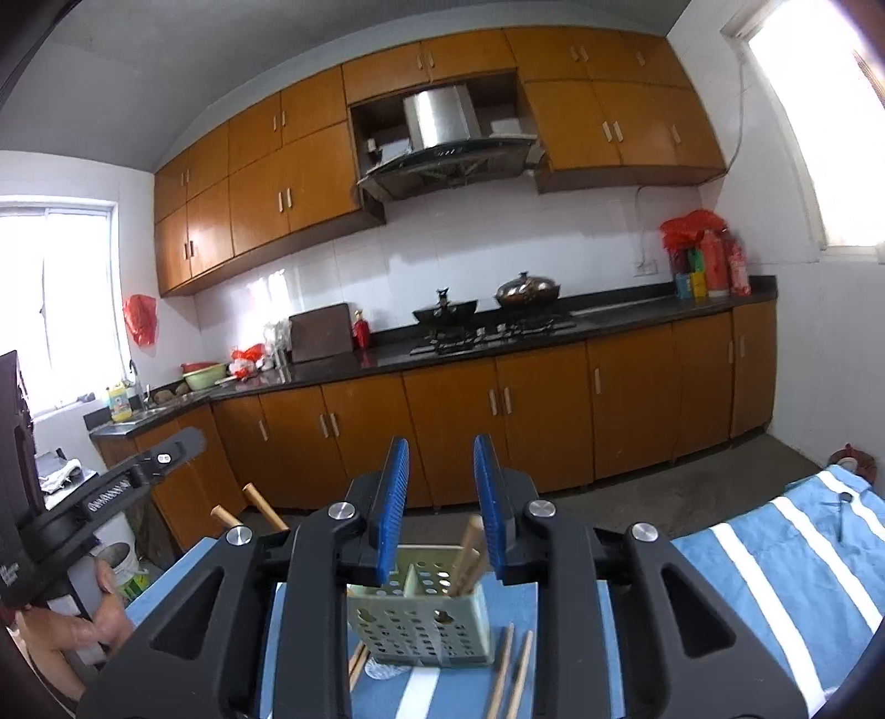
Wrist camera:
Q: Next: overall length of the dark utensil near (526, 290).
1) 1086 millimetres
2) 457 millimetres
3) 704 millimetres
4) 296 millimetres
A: 4
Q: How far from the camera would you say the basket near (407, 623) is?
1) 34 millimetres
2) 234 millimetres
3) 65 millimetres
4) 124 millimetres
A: 2
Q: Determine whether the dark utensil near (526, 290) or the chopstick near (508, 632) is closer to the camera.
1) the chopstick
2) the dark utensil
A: 1
